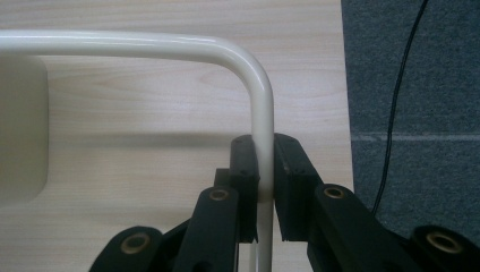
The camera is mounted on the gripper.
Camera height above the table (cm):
21.1
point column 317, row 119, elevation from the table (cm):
0.0
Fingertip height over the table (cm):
9.8
